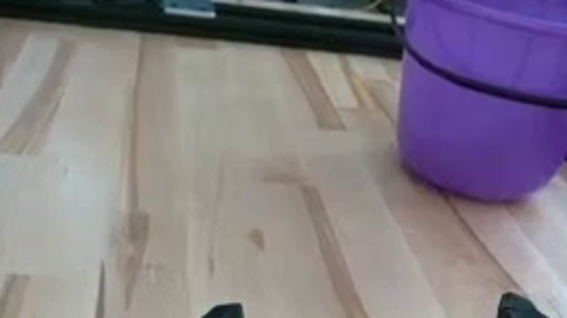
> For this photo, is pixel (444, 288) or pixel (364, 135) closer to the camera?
pixel (444, 288)
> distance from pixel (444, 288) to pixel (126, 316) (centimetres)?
17.3
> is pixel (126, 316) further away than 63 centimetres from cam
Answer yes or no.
no
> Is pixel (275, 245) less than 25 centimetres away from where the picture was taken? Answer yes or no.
no
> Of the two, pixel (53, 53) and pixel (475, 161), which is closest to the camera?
pixel (475, 161)
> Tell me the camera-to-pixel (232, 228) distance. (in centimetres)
40.9
